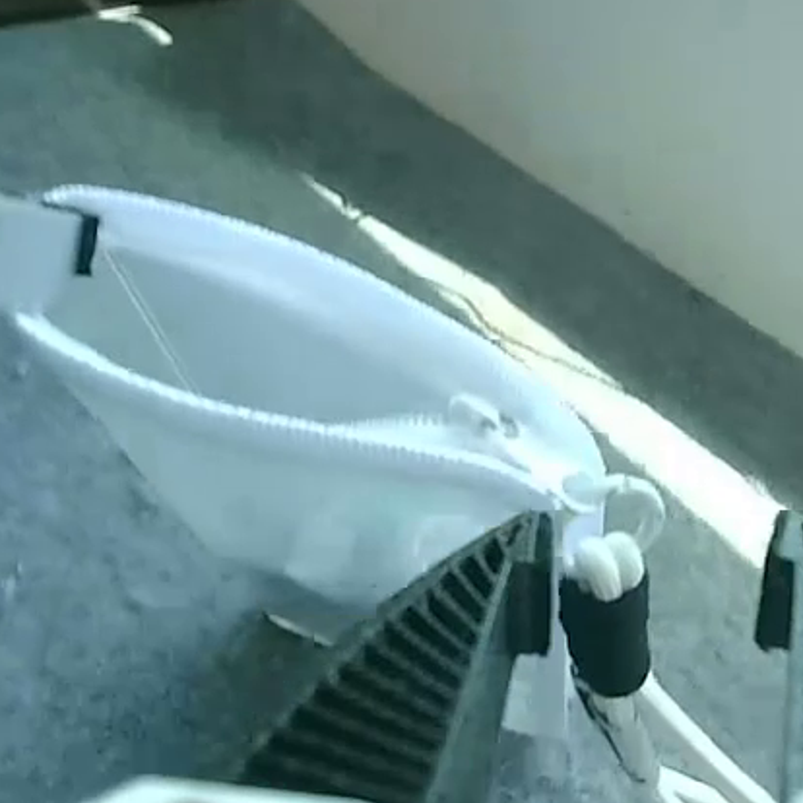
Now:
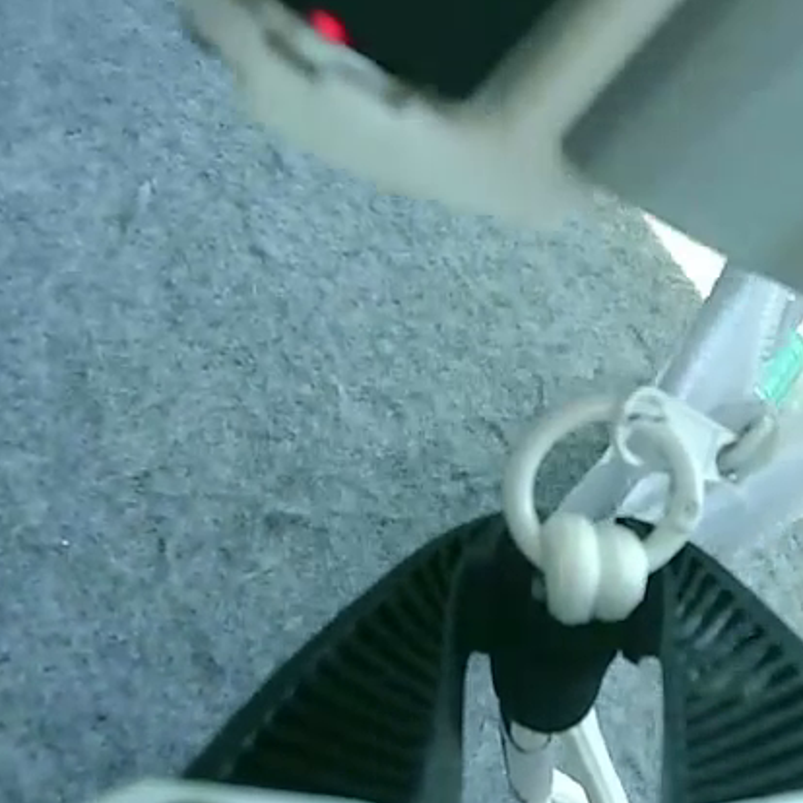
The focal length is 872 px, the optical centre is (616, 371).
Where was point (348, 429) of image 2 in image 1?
hidden
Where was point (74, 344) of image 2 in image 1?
out of view
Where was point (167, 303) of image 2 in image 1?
[53, 699]
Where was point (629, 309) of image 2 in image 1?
hidden
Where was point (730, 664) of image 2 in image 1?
on the gripper
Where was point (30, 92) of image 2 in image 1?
out of view
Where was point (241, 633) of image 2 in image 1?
out of view
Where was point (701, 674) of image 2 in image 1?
on the gripper
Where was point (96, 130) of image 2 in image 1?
out of view
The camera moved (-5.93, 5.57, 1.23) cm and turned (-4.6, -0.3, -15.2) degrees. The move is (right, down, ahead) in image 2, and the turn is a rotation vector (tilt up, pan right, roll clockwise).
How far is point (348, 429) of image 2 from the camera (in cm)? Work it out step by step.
Match in image 1: hidden, so can't triangulate
Estimated depth ≈ 29.0 cm
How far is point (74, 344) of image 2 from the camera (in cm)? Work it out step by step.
Match in image 1: out of view, so can't triangulate
Estimated depth ≈ 26.7 cm
